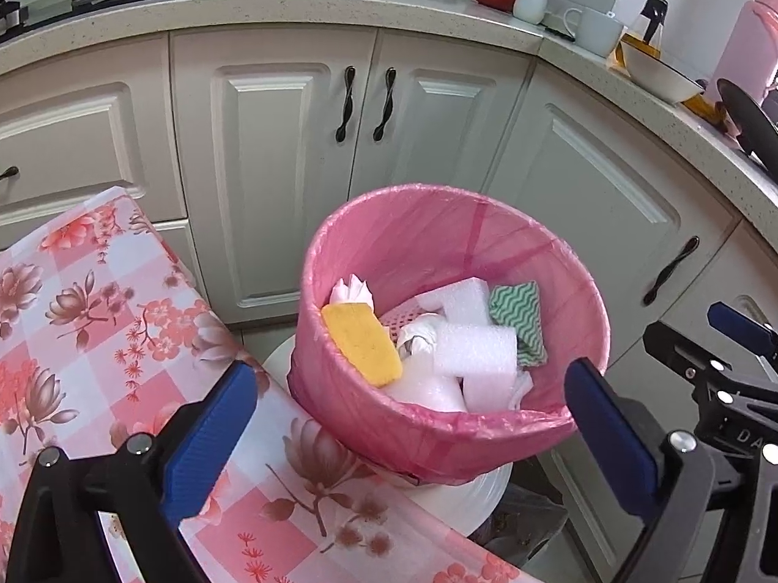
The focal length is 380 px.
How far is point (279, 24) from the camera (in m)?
0.41
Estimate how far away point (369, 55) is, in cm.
49.5
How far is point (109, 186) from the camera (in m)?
0.45
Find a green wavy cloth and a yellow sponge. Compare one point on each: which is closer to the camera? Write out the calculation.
Green wavy cloth: at (512, 305), depth ≈ 33.8 cm
Yellow sponge: at (363, 341), depth ≈ 26.4 cm
Depths: 26.4 < 33.8
Closer to the camera: yellow sponge
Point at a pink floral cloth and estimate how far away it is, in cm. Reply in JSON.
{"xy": [101, 310], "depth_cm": 24.2}
